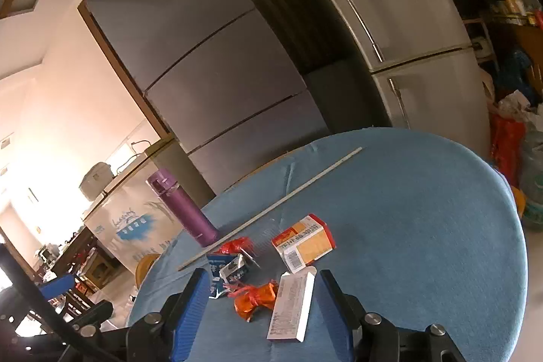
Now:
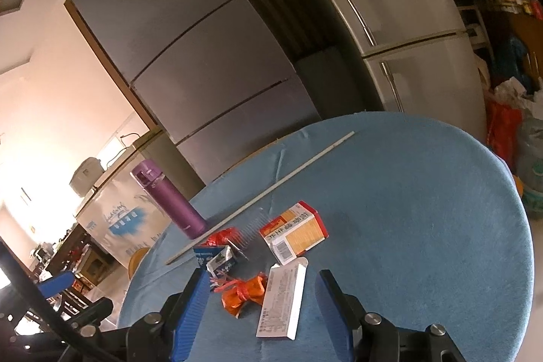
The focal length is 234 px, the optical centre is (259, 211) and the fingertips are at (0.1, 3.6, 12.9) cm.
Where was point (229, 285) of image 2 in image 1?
[241, 291]
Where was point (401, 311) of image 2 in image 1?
[401, 315]
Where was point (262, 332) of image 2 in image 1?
[273, 335]
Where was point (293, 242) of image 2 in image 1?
[304, 252]
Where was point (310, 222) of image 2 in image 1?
[319, 234]
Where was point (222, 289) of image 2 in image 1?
[235, 295]
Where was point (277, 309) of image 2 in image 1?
[287, 313]
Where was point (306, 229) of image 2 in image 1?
[316, 240]
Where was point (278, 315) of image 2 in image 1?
[288, 319]
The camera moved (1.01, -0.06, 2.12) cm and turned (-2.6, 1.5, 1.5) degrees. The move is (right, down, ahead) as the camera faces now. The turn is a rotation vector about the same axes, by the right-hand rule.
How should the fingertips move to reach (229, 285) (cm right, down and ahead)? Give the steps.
Same point in image 1: (241, 291)
Lens distortion: small
Corrected for the turn = (241, 291) rotated by (2.6, -1.5, -1.5) degrees = (237, 280)
Disparity in x = 237 - 229 = 8 px, too small to triangulate
Depth ~ 32.8 cm
Right of the camera ~ -4.5 cm
Down from the camera ~ 10.8 cm
From the fingertips = (right, down, depth) - fingertips = (-4.5, 10.8, 32.8) - (0.1, 3.6, 12.9) = (-4.6, 7.2, 19.9) cm
If I closed now, would that point be between the fingertips? no
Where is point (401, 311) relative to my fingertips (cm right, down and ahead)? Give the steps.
Same point in image 1: (401, 315)
Lens distortion: too large to triangulate
Depth ~ 19.4 cm
Right of the camera ~ 14.7 cm
Down from the camera ~ 10.3 cm
From the fingertips = (right, down, depth) - fingertips = (14.7, 10.3, 19.4) - (0.1, 3.6, 12.9) = (14.6, 6.7, 6.5) cm
If I closed now, would that point be between the fingertips? no
